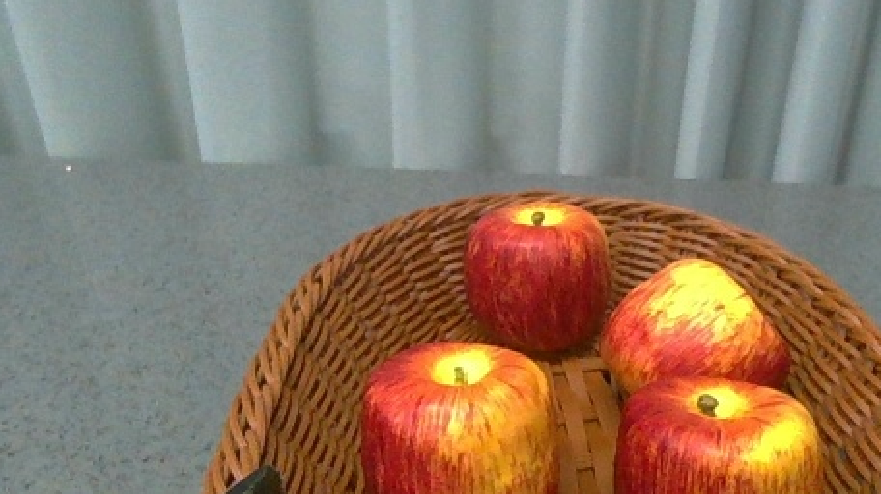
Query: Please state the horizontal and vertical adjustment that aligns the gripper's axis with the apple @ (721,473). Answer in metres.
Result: 0.048 m right / 0.088 m down.
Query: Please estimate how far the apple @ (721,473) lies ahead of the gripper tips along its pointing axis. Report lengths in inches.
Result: 3.7 in.
